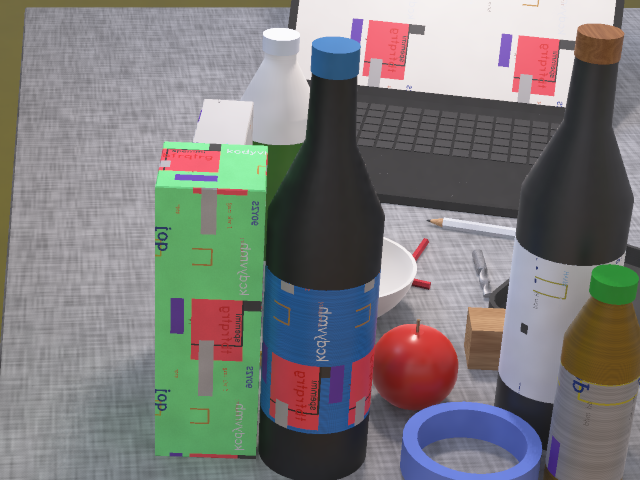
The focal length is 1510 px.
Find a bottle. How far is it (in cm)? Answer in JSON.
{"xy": [564, 230], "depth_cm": 99.2}
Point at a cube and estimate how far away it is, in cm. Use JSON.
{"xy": [484, 337], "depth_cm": 114.9}
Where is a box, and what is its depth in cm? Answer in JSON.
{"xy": [208, 298], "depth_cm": 98.3}
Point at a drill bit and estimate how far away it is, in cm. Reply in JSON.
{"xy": [481, 271], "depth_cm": 128.5}
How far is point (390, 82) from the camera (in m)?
1.62
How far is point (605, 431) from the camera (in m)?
0.99
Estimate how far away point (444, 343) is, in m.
1.09
